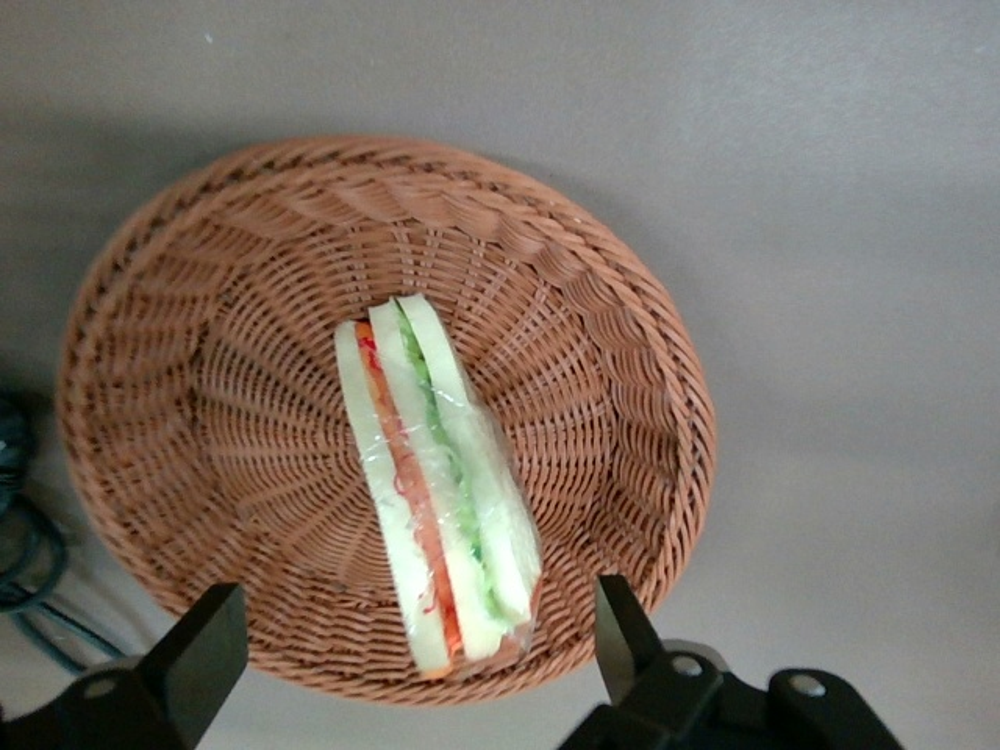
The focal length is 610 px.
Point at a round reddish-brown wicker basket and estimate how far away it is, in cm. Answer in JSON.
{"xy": [186, 391], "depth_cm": 30.4}
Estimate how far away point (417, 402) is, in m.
0.245
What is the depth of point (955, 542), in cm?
34.6
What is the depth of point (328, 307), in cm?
28.4
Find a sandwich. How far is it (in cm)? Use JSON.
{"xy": [436, 497], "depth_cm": 22.9}
